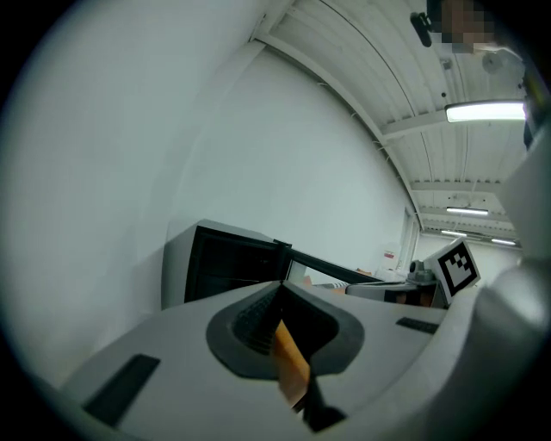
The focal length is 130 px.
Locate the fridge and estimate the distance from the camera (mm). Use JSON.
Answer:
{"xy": [228, 263], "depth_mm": 494}

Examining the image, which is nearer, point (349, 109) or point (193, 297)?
point (193, 297)

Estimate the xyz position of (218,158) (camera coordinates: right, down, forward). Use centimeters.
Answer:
(-36.9, -37.7, 70.9)

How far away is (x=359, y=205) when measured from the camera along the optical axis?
1.42 m

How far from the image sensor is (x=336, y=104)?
116.1 centimetres

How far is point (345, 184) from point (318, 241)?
26.69 inches

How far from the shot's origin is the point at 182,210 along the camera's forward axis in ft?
2.11

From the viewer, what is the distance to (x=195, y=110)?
1.866 ft

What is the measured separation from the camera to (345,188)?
4.174 feet

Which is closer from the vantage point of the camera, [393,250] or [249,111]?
[249,111]

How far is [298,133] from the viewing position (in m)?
0.96

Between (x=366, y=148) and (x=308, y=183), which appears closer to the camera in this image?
(x=308, y=183)

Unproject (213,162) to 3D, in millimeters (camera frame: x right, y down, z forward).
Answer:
(-390, -346, 700)

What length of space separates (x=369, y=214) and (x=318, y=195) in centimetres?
100.4

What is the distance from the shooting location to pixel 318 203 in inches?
43.41

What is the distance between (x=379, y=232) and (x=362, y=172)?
3.289ft

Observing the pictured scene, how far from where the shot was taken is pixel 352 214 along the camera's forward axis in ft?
4.45

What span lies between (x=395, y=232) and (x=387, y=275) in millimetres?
1069
